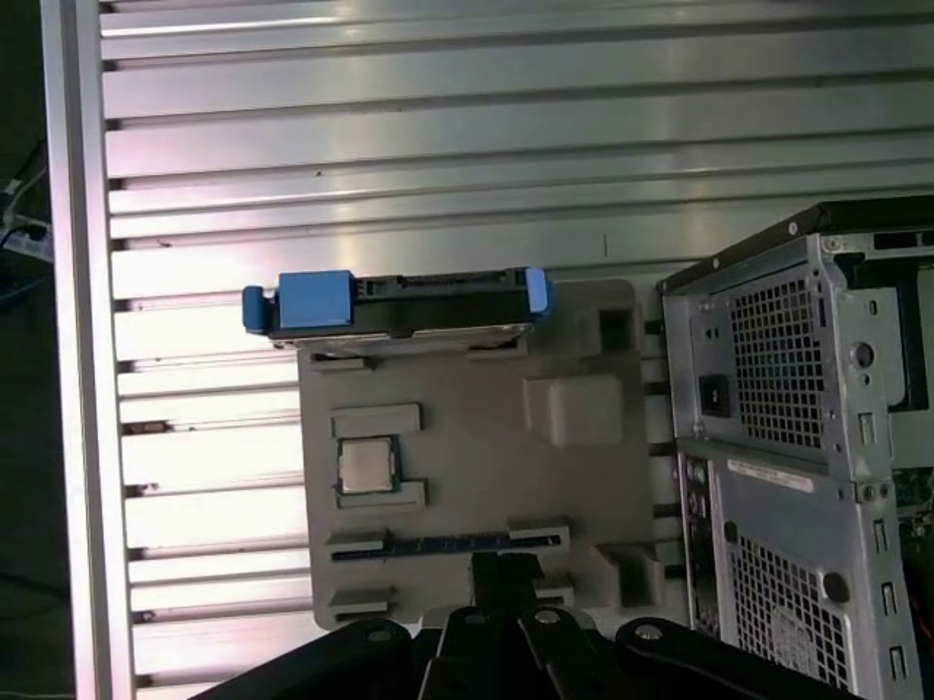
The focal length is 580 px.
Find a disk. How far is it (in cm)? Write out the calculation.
Pixel: (403, 301)
Edges: (242, 306), (552, 301)
Size in pixels = √((552 - 242)² + (306 - 301)²) = 310 px
True size ≈ 11.3 cm
Depth = focal length × true size / size in pixels = 580 × 11.3 / 310 = 21.1 cm
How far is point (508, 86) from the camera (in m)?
0.385
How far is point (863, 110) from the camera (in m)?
0.391
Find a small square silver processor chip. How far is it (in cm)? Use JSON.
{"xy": [364, 467], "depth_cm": 35.4}
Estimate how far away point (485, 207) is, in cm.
38.1
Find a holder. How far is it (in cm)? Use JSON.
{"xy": [483, 436], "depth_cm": 36.5}
